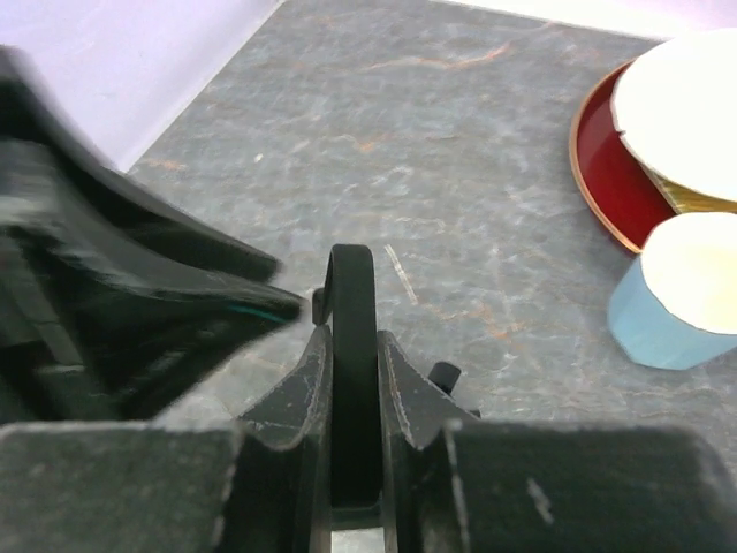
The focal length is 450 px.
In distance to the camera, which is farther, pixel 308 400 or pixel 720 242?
pixel 720 242

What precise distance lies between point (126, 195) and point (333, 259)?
2.73 inches

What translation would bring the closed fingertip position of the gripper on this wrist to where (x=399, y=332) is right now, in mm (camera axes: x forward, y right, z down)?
(250, 31, 28)

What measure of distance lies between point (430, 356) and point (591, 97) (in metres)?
0.310

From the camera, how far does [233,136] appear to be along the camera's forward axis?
1.805ft

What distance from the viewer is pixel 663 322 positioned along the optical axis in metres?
0.271

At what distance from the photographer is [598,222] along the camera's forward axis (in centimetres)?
41.5

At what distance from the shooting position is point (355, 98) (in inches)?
21.44

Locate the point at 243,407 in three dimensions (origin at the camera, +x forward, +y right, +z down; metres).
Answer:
(0.391, -0.107, 0.113)

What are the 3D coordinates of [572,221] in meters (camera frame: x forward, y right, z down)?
(0.419, 0.193, -0.052)

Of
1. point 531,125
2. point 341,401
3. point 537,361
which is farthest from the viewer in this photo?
point 531,125

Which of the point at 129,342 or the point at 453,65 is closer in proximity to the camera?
the point at 129,342

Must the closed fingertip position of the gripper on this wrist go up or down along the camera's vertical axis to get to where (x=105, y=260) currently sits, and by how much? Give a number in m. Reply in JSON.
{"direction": "up", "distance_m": 0.025}

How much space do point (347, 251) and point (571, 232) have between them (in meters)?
0.346

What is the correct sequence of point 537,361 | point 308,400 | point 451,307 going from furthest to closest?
point 451,307
point 537,361
point 308,400

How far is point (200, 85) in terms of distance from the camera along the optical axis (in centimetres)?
61.0

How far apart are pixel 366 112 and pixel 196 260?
0.413m

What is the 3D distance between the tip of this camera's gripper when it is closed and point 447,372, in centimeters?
22.8

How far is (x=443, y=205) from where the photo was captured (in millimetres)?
452

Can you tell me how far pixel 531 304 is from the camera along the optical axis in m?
0.390

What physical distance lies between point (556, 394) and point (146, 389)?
0.307 m

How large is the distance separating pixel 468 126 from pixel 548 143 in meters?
0.087

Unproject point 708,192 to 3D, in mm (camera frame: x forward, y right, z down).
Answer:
(339, 261, -64)

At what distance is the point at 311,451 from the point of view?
0.206 ft

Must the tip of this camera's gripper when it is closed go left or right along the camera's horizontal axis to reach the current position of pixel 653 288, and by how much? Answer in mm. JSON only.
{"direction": "right", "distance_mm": 174}

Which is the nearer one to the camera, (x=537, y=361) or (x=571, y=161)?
(x=537, y=361)

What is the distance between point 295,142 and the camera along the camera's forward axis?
0.528m
